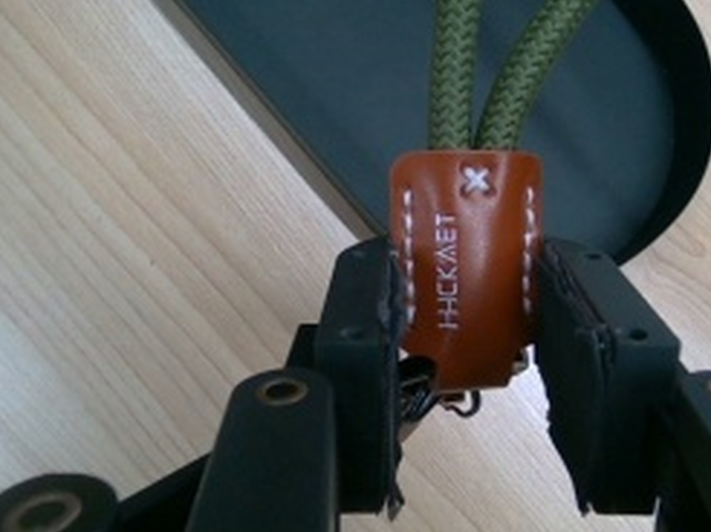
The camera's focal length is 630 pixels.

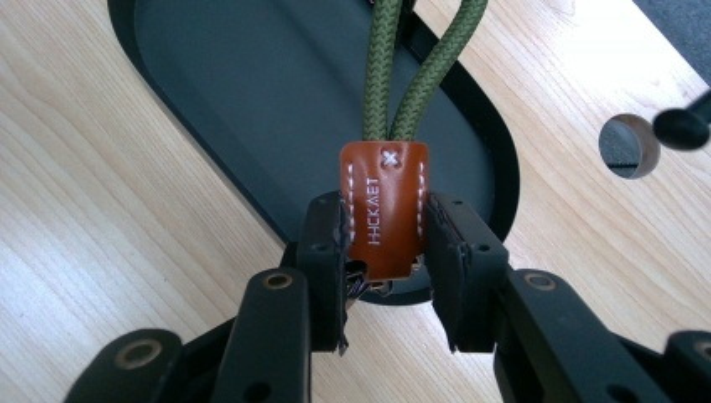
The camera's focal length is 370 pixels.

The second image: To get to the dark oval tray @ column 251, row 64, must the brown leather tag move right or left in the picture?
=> left
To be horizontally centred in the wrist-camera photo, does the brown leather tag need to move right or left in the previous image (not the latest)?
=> left
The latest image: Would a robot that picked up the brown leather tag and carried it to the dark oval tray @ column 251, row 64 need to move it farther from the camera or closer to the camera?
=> farther
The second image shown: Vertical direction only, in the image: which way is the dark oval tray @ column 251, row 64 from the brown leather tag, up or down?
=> up
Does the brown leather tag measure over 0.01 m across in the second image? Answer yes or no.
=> Yes.
